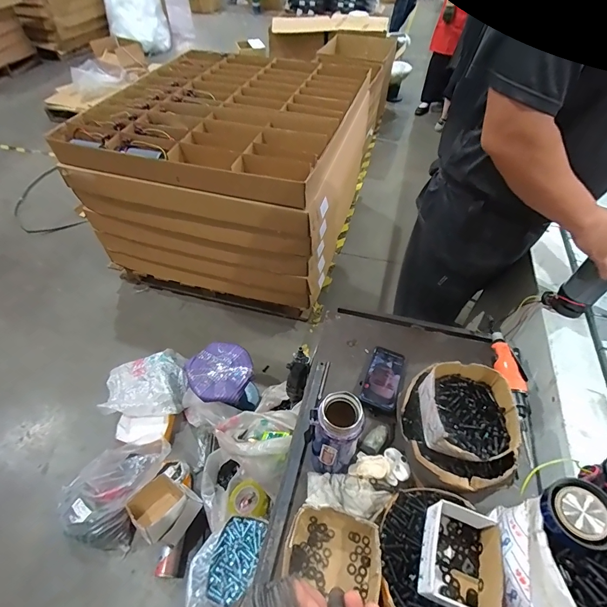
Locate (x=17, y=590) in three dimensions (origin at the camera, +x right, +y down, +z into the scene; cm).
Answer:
(-88.2, 88.5, 109.2)

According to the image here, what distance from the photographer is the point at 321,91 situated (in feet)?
5.988

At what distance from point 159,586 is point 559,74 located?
1572 mm

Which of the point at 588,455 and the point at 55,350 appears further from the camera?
the point at 55,350

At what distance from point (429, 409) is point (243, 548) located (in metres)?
0.583

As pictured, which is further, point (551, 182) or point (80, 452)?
point (80, 452)

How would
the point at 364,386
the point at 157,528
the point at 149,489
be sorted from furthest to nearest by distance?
the point at 149,489 → the point at 157,528 → the point at 364,386

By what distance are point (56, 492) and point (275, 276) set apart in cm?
112.5

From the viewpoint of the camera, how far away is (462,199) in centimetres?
80.5

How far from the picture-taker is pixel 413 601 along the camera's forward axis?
0.507 metres

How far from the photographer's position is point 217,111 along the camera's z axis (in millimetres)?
1545

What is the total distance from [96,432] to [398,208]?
2130 mm

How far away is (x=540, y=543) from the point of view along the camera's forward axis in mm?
414

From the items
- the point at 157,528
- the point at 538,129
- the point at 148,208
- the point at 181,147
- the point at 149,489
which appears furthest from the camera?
the point at 148,208

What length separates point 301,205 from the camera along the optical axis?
1.214 metres

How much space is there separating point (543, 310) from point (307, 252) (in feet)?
2.624

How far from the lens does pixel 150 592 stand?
1071 mm

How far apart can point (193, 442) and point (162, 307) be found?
70.7 cm

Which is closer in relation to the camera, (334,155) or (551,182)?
(551,182)

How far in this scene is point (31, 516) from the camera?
1.210 m

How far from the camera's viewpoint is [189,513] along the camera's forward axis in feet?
3.546

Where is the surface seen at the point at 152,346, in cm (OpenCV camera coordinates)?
(-75.2, 21.4, 176.6)

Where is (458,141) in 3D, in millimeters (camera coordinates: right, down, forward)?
(352, -369, 806)
